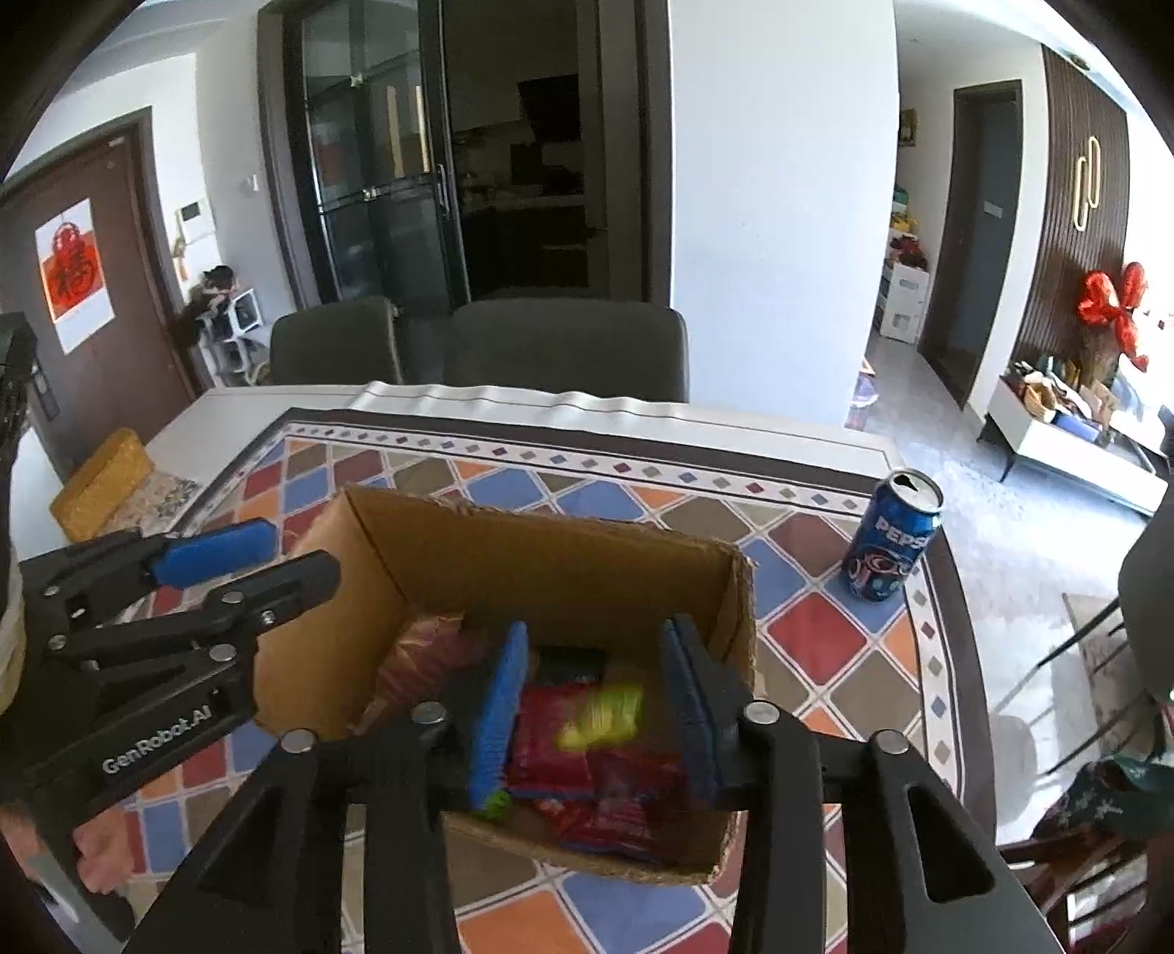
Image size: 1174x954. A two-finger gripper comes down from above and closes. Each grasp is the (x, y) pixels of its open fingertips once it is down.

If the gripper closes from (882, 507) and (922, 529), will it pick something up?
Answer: No

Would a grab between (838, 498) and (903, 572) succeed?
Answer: No

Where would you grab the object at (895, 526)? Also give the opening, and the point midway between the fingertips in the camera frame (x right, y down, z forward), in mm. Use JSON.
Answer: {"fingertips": [[860, 492], [942, 545]], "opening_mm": 85, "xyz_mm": [248, 10, 304]}

